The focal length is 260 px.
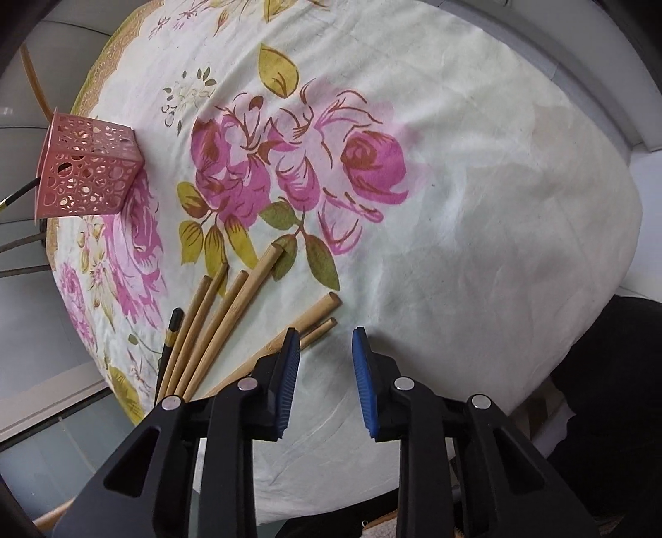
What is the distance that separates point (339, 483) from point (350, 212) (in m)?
0.200

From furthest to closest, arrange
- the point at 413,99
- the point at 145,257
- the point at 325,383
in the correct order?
the point at 145,257 > the point at 325,383 > the point at 413,99

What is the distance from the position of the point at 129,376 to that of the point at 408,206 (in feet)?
1.162

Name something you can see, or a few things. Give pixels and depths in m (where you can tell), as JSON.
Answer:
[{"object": "pink holder", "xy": [84, 177]}, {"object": "cloth", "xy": [455, 206], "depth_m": 0.103}]

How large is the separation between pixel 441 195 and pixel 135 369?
335mm

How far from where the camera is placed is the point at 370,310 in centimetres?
12.5

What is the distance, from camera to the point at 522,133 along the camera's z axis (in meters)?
0.082

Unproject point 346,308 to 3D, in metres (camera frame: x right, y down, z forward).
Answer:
(0.010, 0.018, 0.129)

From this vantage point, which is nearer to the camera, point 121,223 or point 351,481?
point 351,481

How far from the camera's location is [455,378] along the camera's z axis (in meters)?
0.115

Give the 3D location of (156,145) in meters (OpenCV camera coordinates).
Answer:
(-0.144, -0.108, 0.160)

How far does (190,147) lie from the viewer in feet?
0.479

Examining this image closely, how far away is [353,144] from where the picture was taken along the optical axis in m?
0.113

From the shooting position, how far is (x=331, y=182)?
12.1 cm

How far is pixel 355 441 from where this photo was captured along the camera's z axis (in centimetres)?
14.1

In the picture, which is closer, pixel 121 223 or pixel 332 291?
pixel 332 291

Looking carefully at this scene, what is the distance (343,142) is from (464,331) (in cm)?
11.1

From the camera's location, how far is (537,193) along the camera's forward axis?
0.085 m
